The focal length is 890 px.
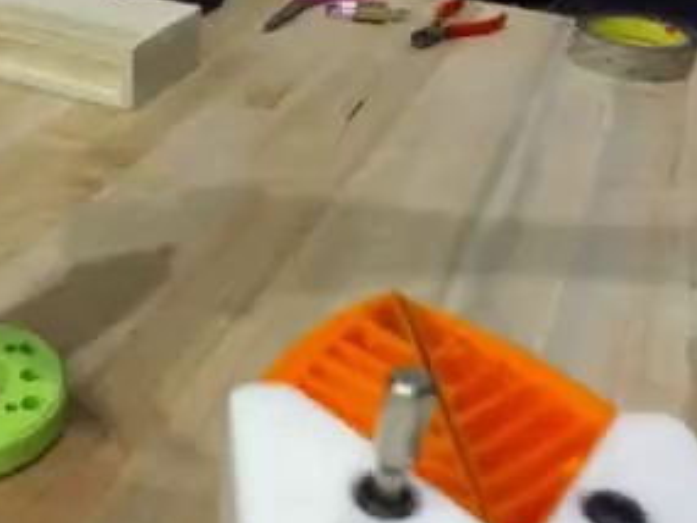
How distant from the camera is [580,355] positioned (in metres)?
0.481

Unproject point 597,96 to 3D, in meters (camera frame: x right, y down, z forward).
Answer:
(0.200, -0.136, 0.781)

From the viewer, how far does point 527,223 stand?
58.9cm

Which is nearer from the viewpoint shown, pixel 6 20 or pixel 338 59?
pixel 6 20

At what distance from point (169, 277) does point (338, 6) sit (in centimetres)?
49.5

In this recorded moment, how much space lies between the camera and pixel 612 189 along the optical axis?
0.642 meters

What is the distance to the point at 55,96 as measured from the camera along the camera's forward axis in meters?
0.670

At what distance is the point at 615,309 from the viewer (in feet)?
1.706

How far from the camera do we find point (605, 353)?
0.486m

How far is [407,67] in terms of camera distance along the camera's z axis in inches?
31.24

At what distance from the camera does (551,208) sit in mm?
609

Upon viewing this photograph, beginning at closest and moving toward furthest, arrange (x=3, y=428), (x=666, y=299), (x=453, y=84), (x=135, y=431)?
1. (x=3, y=428)
2. (x=135, y=431)
3. (x=666, y=299)
4. (x=453, y=84)

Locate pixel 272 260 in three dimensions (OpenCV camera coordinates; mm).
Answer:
(-45, -1, 517)

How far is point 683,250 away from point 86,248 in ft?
1.179

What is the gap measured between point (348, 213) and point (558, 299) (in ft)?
0.442

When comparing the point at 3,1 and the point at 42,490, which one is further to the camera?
the point at 3,1

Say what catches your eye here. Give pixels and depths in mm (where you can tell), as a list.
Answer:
- pale wooden block (64,37): 662 mm
- screw (397,431)

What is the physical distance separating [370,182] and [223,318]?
18.5 centimetres
